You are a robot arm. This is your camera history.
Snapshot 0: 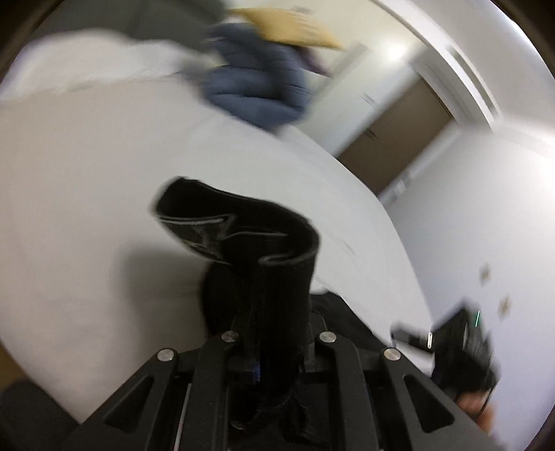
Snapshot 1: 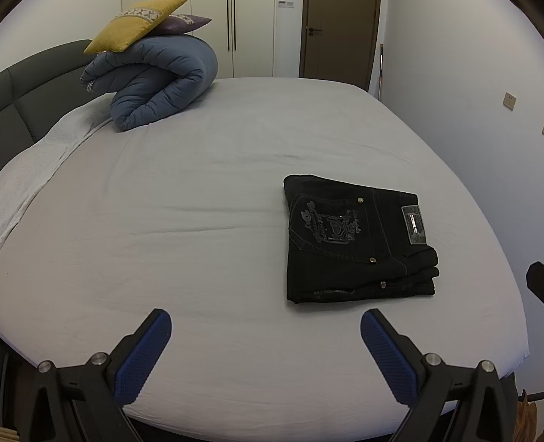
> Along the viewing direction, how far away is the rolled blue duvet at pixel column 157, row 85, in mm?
749 mm
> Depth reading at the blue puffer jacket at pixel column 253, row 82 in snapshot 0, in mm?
737 mm
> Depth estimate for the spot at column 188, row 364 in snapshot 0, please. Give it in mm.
62 mm
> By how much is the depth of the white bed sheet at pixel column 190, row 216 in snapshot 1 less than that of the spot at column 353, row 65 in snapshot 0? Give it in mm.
1342 mm
